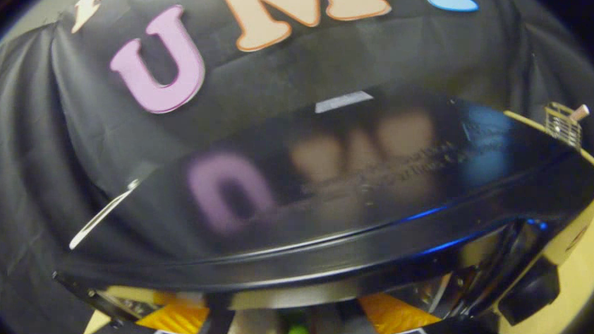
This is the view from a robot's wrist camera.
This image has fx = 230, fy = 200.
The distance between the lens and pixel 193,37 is 42.8 centimetres.
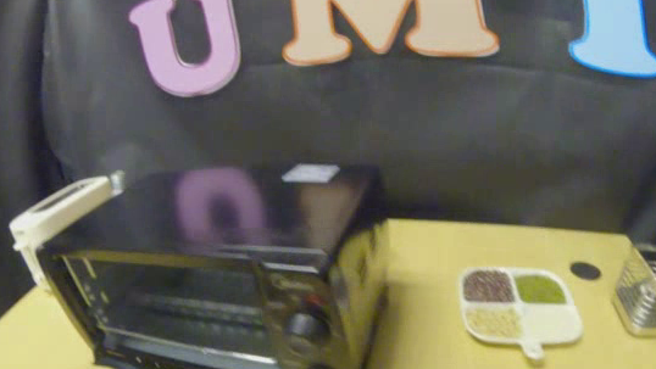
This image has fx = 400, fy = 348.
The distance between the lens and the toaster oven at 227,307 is 44.6 centimetres.
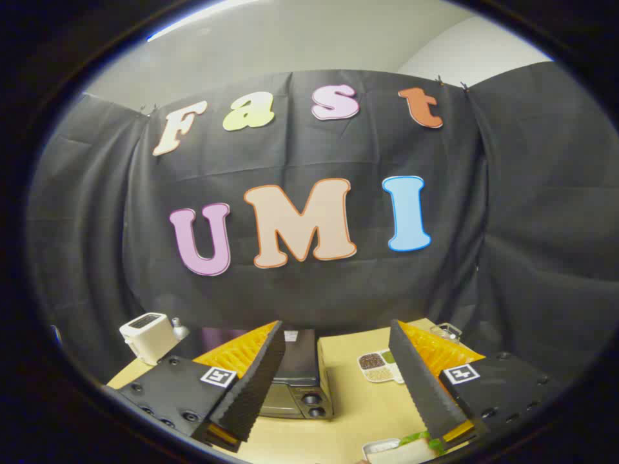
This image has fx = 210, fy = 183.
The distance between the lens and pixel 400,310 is 70.5 centimetres.
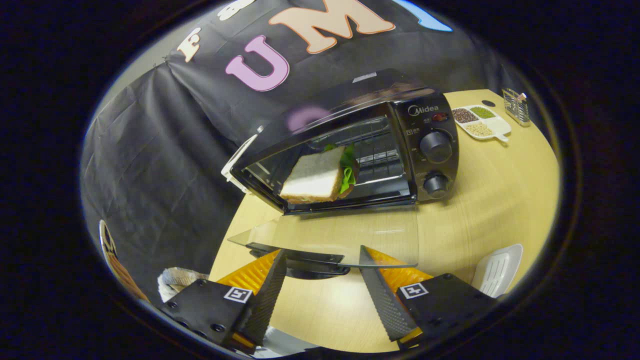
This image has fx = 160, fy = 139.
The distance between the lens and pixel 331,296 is 20.2 centimetres.
